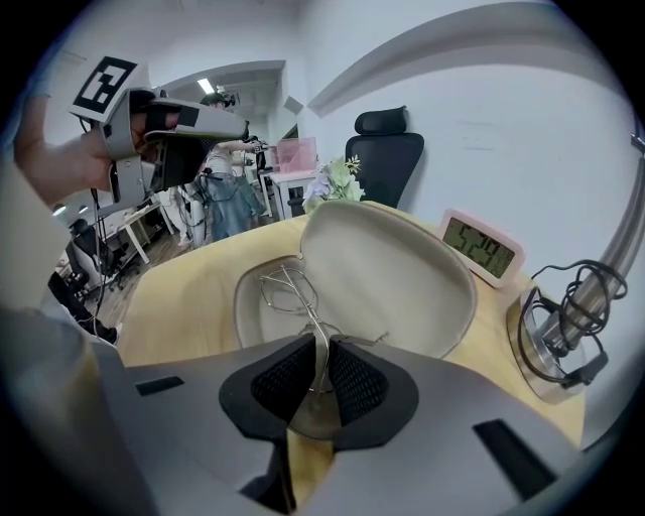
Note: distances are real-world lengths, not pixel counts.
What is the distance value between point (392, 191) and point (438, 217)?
0.862 ft

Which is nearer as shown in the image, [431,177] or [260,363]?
[260,363]

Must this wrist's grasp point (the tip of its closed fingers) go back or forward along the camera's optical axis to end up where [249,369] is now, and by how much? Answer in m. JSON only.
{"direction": "back", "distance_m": 0.050}

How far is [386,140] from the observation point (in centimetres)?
65.2

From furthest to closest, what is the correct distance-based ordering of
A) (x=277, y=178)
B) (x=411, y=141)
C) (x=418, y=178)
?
(x=277, y=178) → (x=418, y=178) → (x=411, y=141)

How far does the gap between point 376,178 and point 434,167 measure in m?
0.306

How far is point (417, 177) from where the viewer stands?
0.664 meters

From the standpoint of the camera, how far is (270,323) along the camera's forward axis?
137 millimetres

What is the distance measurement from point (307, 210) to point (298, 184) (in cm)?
74.1

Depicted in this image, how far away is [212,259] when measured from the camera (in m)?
0.217

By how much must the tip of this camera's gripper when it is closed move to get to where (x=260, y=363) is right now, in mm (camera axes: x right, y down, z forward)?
(-25, -1, -43)

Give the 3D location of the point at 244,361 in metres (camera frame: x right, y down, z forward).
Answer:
(-0.040, 0.051, 0.063)

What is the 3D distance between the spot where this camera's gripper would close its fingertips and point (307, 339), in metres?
0.013

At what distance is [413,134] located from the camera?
0.537m

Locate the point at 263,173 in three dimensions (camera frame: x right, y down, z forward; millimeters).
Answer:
(-981, -1371, 2154)

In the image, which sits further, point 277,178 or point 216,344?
point 277,178

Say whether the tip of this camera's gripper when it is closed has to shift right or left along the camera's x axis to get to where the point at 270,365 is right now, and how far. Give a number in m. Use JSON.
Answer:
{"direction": "left", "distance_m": 0.019}

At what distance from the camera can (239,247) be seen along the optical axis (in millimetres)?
244

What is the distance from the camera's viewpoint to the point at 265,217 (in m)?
2.511

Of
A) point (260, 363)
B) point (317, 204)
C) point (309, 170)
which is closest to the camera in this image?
point (260, 363)

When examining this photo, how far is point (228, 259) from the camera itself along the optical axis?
216 mm

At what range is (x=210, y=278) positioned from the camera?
18.0 cm

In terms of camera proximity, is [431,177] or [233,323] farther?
[431,177]

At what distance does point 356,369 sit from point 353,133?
55.15 inches

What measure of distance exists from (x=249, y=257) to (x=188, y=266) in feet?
0.365

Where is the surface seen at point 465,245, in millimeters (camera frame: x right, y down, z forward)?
(206, -20, 175)

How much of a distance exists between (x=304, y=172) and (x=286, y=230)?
38.18 inches
